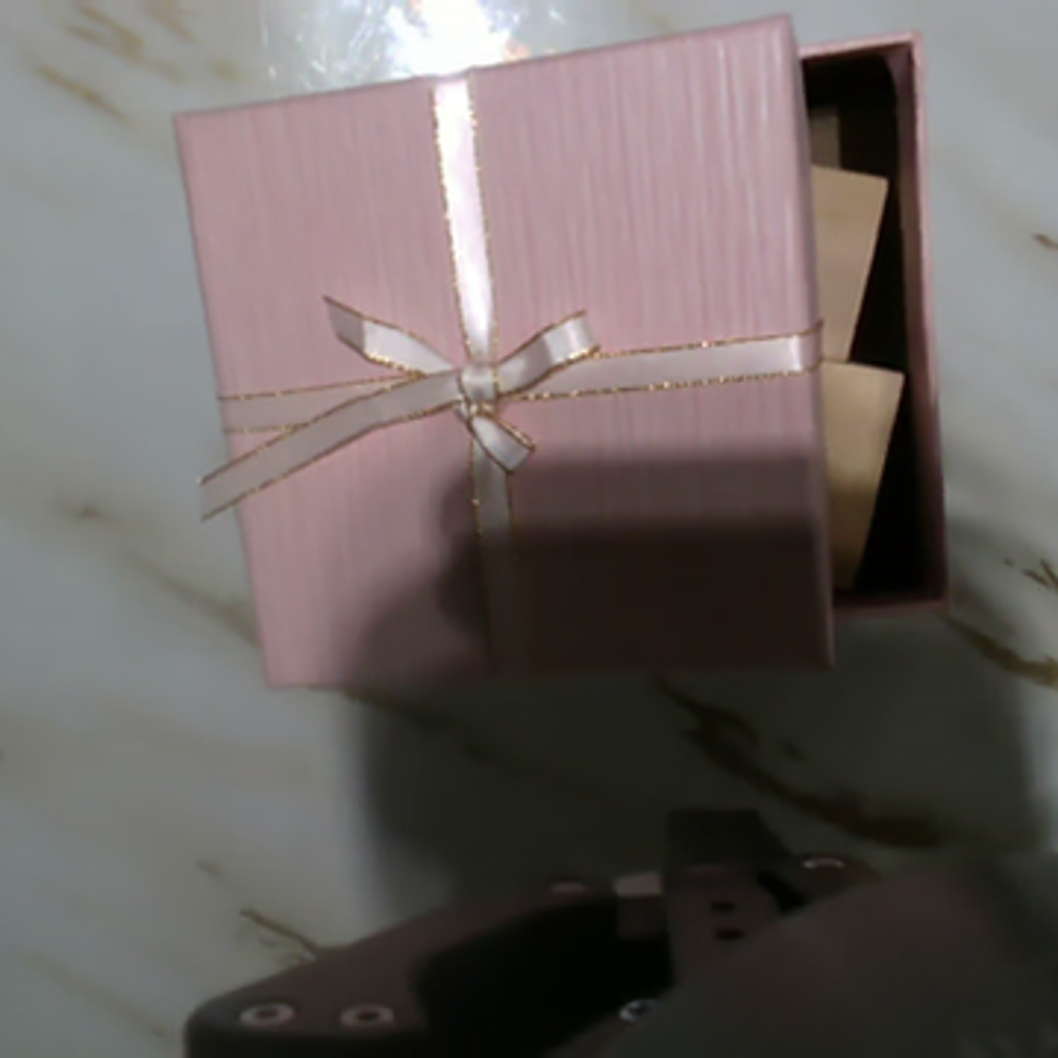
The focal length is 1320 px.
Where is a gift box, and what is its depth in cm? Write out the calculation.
Position in the image: (506, 239)
Endpoints: (219, 384), (820, 341)
Size in pixels = √((820 − 219)² + (384 − 341)²) = 603 px
True size ≈ 14.9 cm
Distance = focal length × true size / size in pixels = 1320 × 14.9 / 603 = 32.6 cm
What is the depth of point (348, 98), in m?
0.318
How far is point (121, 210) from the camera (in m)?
0.395
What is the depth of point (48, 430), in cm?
40.8
